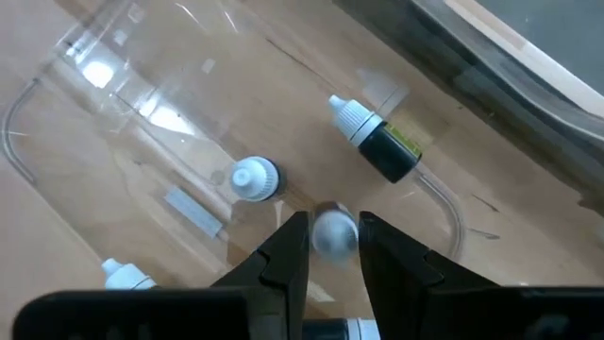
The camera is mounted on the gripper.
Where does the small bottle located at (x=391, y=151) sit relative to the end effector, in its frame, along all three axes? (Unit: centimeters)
Right: 2.6 cm / up: 1.7 cm / forward: 3.2 cm.
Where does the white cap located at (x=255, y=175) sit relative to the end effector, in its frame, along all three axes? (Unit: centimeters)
Left: 3.0 cm / up: 1.4 cm / forward: 1.1 cm.
